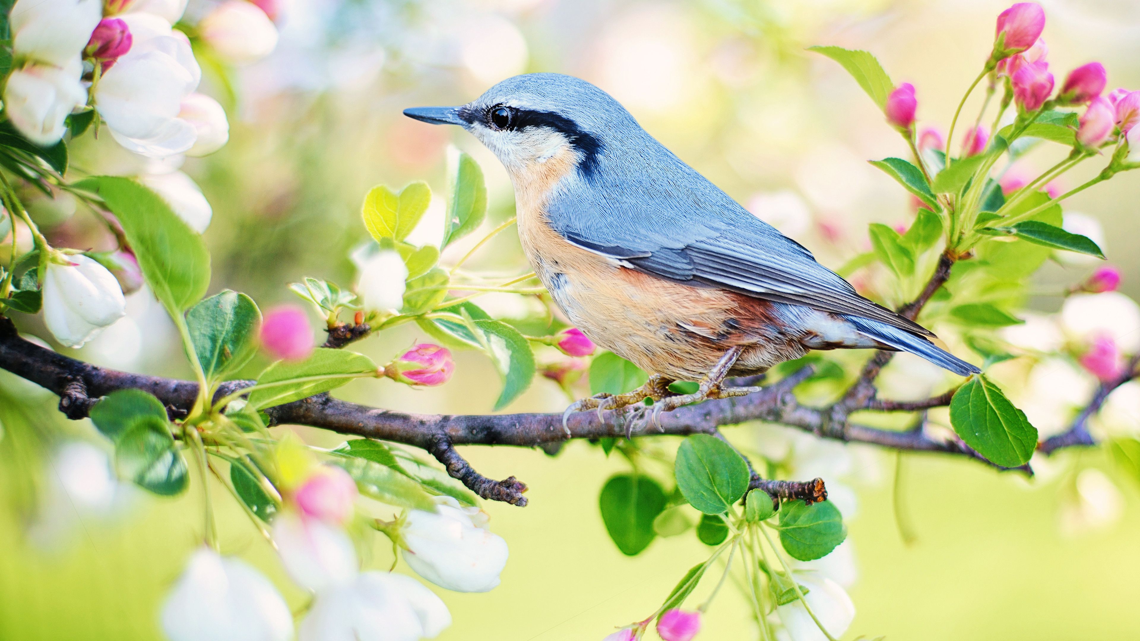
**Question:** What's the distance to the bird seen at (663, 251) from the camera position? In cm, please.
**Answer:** 22.0

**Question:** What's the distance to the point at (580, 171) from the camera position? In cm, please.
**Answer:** 23.3

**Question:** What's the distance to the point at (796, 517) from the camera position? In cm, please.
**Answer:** 20.0

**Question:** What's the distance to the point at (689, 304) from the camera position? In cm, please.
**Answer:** 21.0

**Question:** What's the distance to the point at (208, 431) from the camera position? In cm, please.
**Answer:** 17.1

